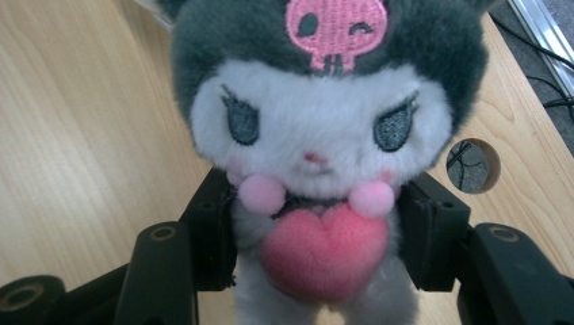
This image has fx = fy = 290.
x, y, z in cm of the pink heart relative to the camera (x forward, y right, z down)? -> (7.2, 0.9, 2.2)
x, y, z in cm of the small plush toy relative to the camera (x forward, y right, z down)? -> (6.4, 0.9, -1.7)
